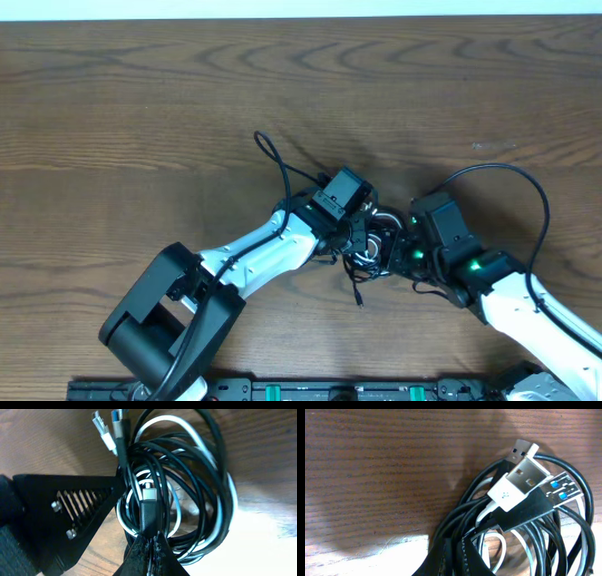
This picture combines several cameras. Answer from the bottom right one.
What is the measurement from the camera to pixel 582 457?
13.6 centimetres

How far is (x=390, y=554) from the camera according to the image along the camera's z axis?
9.7cm

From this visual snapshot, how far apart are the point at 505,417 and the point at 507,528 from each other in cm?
7.3

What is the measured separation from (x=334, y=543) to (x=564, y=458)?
178mm

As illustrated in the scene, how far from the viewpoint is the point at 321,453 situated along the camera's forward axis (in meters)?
0.073

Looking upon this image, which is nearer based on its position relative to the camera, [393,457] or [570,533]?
[393,457]

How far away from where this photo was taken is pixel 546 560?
0.361ft

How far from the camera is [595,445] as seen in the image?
138 millimetres

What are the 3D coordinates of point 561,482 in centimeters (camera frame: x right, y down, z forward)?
(5.9, -0.6, 8.2)

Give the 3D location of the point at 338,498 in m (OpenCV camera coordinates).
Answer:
(-0.062, 0.003, 0.080)

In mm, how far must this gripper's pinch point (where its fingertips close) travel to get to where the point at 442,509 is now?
24

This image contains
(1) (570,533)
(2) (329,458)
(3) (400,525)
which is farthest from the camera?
(1) (570,533)

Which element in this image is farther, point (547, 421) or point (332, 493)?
point (547, 421)

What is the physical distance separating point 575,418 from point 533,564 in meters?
0.132

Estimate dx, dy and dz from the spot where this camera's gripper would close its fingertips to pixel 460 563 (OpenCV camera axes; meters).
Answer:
(0.004, 0.001, -0.022)

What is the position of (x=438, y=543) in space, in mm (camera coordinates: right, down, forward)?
(-8, 27, 81)

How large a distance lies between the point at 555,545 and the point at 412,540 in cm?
10.4

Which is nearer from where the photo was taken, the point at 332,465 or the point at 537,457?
the point at 332,465

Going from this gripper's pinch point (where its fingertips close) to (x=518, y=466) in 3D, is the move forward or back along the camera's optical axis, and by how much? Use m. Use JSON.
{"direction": "back", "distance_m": 0.022}

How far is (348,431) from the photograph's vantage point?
7.4cm

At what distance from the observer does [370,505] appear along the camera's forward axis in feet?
0.283

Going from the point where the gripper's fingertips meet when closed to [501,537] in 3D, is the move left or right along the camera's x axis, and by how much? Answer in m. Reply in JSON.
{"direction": "right", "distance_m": 0.039}

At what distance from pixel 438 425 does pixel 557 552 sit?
4.95 inches

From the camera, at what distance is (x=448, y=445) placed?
0.092 metres

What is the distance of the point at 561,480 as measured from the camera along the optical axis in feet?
0.269

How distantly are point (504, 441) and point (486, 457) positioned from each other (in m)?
0.017

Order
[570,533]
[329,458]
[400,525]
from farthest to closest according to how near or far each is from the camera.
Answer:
[570,533] → [400,525] → [329,458]
